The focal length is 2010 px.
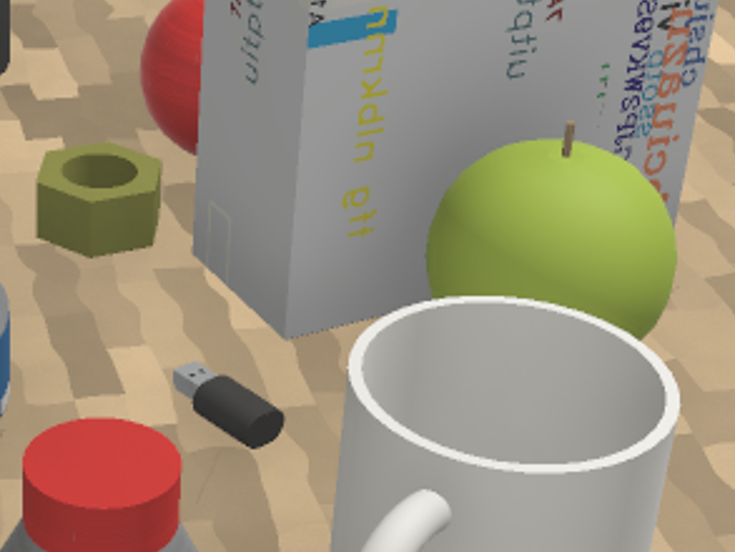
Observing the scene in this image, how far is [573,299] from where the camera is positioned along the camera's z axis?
0.563 m

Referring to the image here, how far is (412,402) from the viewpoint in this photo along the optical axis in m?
0.488

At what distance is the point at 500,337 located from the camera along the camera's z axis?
1.594ft

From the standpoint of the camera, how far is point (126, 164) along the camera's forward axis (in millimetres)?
659

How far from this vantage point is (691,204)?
2.324 feet

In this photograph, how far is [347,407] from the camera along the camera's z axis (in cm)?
44.9

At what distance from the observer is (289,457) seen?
55.3cm

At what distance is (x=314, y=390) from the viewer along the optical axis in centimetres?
58.4
